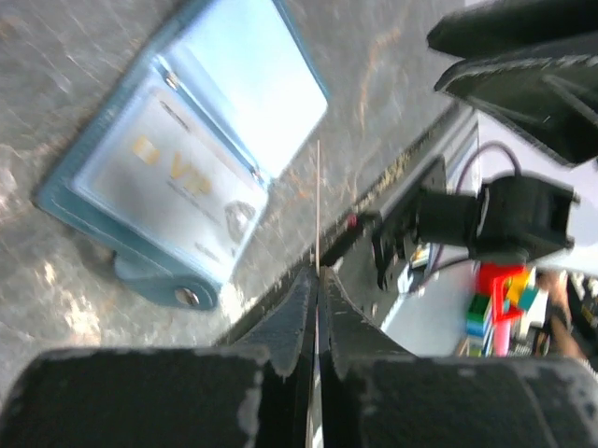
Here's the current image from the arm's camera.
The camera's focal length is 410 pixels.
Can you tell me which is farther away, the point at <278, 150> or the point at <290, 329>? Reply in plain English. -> The point at <278, 150> is the more distant one.
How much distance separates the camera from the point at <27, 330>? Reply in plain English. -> Looks like 15.8 cm.
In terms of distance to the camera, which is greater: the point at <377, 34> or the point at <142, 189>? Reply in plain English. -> That's the point at <377, 34>.
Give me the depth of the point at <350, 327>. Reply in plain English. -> 8.8 cm from the camera.
